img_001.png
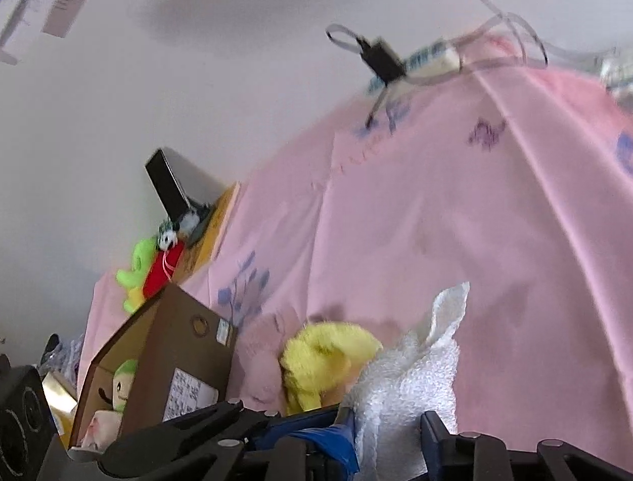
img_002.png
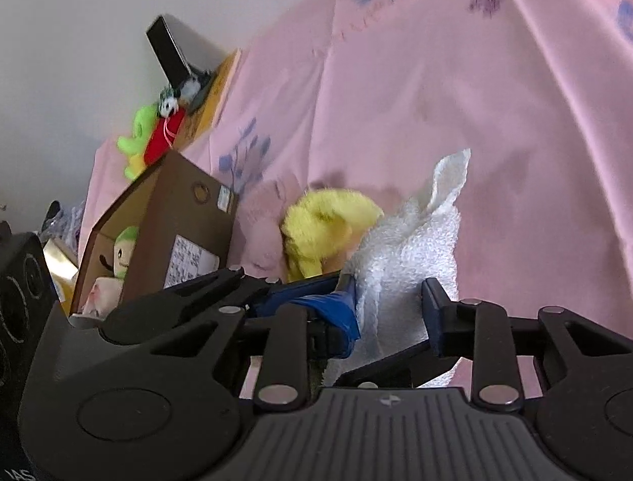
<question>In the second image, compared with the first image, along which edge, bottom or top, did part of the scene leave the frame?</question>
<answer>Top</answer>
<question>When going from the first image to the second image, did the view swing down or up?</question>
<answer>Down</answer>
